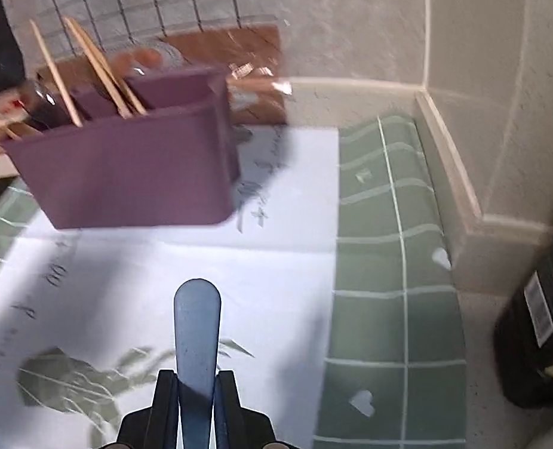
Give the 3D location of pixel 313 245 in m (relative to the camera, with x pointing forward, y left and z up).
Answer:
(0.267, -0.027, -0.014)

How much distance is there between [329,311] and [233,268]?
0.074 meters

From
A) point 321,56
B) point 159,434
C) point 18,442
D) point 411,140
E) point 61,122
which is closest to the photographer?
point 159,434

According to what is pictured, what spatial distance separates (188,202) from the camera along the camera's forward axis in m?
0.273

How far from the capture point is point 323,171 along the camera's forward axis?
33.2 centimetres

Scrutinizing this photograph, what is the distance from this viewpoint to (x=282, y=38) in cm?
33.7

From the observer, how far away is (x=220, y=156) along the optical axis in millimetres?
254

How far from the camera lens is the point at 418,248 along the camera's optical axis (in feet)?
0.782

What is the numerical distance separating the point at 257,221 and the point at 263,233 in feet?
0.052

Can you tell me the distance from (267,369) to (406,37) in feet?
1.059

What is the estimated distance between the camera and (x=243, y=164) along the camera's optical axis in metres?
0.348

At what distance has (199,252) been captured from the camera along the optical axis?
0.268m

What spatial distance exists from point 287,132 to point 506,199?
241mm

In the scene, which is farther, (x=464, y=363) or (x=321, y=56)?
(x=321, y=56)

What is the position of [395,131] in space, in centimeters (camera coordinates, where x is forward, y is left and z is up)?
(33.3, -11.6, 9.1)

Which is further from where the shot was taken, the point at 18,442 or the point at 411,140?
the point at 411,140

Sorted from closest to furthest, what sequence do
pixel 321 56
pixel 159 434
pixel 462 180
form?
pixel 159 434
pixel 462 180
pixel 321 56

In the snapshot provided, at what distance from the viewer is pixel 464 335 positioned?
0.208 m

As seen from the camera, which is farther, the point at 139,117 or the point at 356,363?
the point at 139,117

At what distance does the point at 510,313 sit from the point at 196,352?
0.191 m

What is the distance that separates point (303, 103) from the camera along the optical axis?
374 mm

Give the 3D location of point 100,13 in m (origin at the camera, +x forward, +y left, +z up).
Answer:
(0.324, 0.174, 0.243)

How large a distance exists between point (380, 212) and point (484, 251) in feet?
0.288
